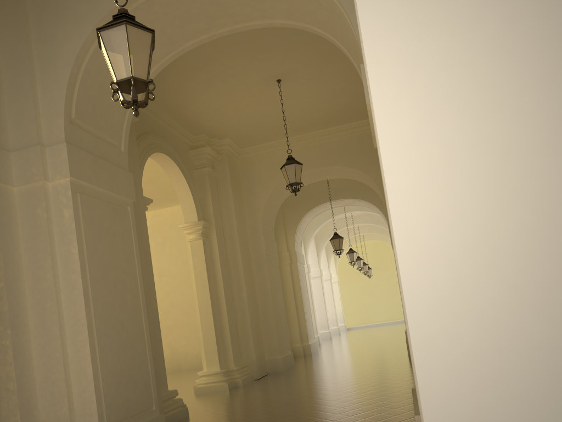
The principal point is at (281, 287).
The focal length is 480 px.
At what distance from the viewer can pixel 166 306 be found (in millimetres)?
19664

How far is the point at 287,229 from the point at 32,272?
1332cm

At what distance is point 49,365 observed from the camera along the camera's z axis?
566cm

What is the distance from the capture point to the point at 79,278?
570 cm

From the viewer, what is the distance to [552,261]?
1.33ft

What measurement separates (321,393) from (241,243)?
5.59 metres

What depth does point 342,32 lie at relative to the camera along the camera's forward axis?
228 inches

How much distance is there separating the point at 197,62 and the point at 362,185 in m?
9.84

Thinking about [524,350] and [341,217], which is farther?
[341,217]

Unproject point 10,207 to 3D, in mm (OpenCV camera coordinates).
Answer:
(-3226, -956, 5725)

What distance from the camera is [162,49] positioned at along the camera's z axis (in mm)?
6722

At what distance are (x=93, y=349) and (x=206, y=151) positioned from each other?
8.01 m

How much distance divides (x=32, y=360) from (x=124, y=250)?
1.87m

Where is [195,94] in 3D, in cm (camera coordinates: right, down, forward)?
(-185, -419, 1041)

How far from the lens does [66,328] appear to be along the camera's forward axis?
18.8 ft

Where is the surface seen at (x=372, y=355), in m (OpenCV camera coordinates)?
(2.82, 2.09, 14.82)

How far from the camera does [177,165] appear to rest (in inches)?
451

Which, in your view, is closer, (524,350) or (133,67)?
(524,350)

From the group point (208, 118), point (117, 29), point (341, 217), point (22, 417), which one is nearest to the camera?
point (117, 29)

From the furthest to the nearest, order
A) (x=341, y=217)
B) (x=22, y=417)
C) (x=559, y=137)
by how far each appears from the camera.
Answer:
(x=341, y=217) → (x=22, y=417) → (x=559, y=137)

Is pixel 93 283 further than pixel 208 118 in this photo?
No

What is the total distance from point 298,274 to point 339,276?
22219mm

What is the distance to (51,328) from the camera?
18.6ft
